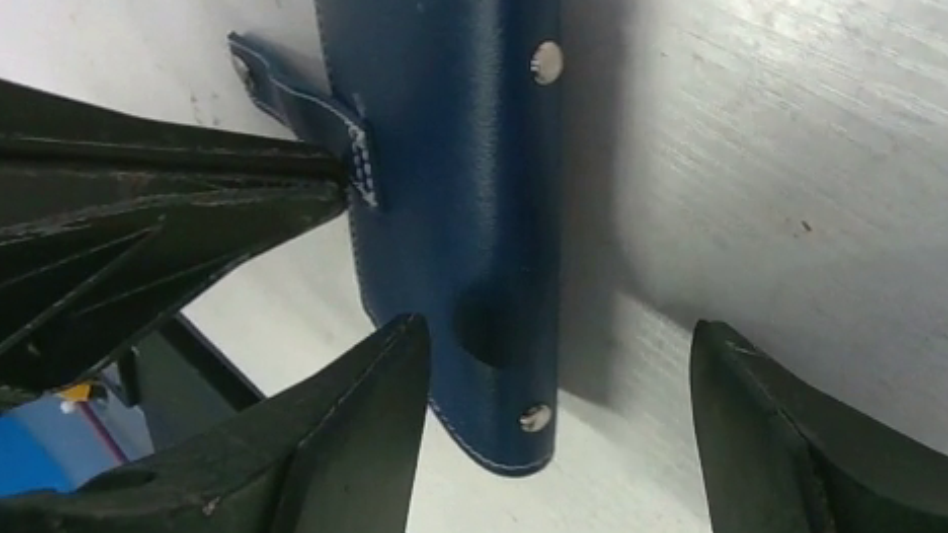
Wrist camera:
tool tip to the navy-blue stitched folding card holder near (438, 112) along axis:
22 millimetres
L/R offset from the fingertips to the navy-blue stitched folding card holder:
20 millimetres to the left
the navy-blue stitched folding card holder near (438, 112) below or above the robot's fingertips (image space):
above
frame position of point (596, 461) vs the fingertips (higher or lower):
lower
